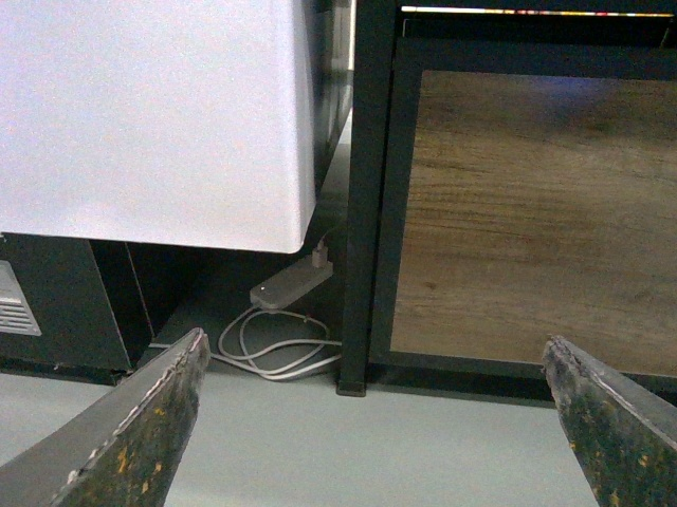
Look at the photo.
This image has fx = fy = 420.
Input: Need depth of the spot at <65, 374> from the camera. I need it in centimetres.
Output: Roughly 78.5 centimetres.
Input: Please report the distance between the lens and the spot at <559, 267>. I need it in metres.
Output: 0.546 metres or so.
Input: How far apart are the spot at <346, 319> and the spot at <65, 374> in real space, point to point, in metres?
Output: Approximately 0.555 metres.
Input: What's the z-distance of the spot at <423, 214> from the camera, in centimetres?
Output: Its depth is about 53.2 centimetres.
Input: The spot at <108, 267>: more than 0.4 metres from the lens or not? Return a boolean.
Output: true
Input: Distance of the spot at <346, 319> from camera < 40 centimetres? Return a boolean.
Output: false
